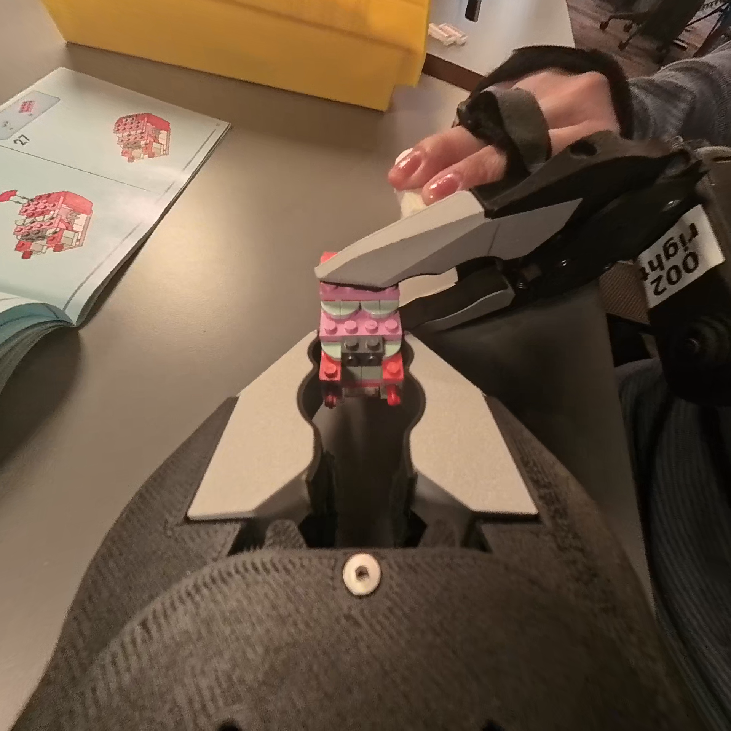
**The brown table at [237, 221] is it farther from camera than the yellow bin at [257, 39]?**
no

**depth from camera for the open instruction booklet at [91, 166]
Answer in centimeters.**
19.4 centimeters

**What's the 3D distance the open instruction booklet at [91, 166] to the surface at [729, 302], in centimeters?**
33.6 centimeters

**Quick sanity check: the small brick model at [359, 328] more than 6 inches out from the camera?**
no

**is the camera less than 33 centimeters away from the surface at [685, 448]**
yes

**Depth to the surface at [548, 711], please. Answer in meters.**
0.038 meters

